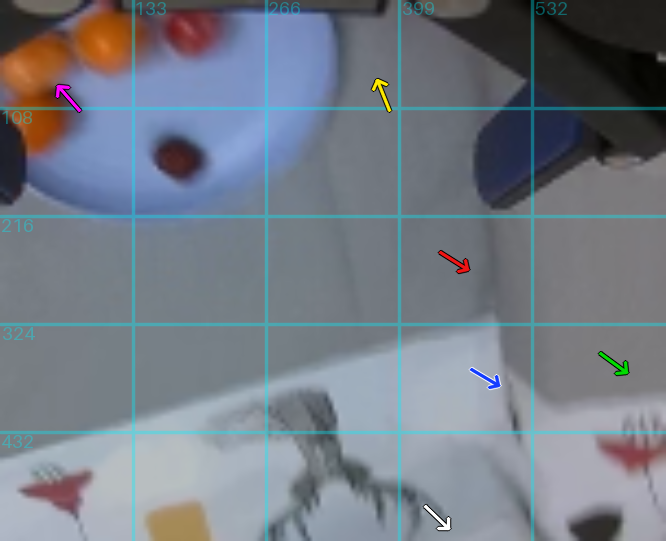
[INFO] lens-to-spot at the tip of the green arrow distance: 17 in.
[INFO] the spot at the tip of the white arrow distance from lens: 24 in.
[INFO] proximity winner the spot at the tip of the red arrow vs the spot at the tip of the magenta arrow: The spot at the tip of the magenta arrow.
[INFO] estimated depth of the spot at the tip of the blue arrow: 24 in.
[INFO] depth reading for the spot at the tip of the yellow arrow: 16 in.
